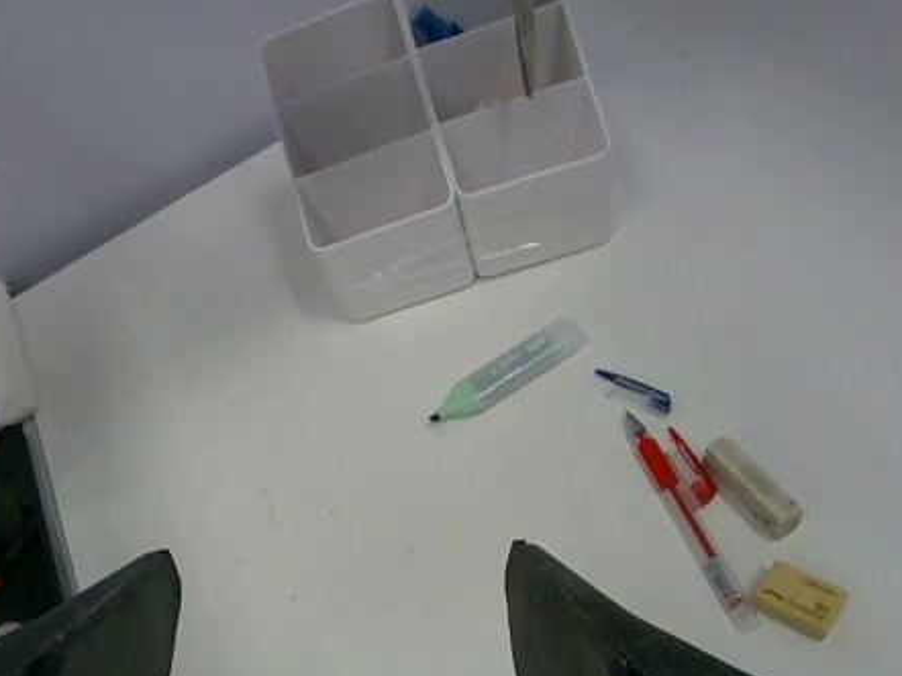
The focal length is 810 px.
The small white plastic organiser box at <417, 231> — depth?
A: 0.230 metres
B: 0.714 metres
C: 0.335 metres
D: 0.489 metres

D

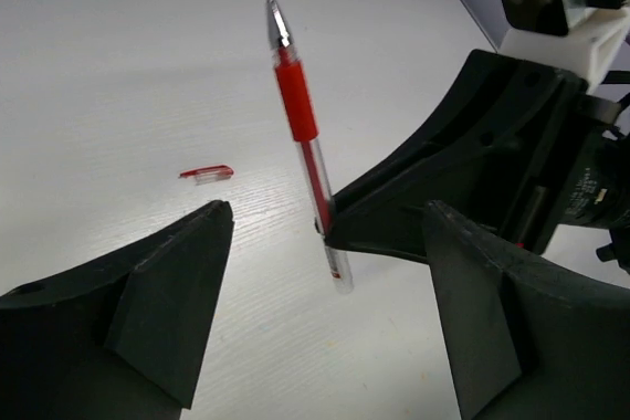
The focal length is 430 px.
The small red pen cap — depth?
A: 0.149 metres
B: 0.251 metres
C: 0.422 metres
D: 0.089 metres

C

